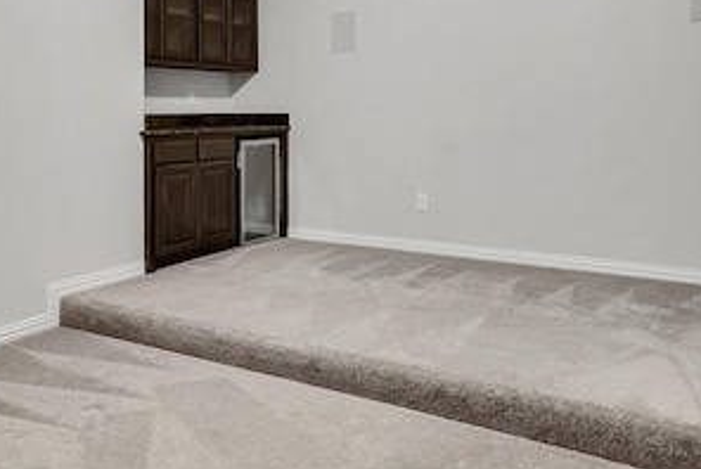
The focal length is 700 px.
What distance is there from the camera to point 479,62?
4617mm

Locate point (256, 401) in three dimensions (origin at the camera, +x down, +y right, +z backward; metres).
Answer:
(0.64, -0.38, -2.89)

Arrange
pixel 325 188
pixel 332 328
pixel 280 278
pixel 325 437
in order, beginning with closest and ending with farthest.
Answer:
pixel 325 437 < pixel 332 328 < pixel 280 278 < pixel 325 188

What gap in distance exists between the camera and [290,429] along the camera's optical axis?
2661 mm

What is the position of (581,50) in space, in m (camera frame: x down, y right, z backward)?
(-1.14, 1.42, -4.29)

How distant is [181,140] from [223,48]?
0.98 m

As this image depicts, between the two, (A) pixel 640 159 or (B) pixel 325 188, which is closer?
(A) pixel 640 159

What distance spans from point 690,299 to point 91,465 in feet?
9.94

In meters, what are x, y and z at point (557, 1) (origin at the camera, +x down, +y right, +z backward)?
(-1.47, 1.29, -4.31)

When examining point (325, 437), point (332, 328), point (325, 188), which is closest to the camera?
point (325, 437)

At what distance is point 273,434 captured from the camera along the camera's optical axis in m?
2.62

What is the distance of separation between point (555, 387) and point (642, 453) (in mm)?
335

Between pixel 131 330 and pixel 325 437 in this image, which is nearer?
pixel 325 437

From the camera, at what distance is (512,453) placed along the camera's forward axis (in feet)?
8.33

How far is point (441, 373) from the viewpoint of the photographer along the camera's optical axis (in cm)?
280

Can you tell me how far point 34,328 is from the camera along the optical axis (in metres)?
3.71

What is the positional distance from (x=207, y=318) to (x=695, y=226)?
279 centimetres

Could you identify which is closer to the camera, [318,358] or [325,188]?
[318,358]

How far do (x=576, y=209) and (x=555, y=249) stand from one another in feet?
0.96

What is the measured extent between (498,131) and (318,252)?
1.49 m

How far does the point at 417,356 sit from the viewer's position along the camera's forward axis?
295 cm

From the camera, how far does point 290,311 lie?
3.56m

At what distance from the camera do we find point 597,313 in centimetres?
359
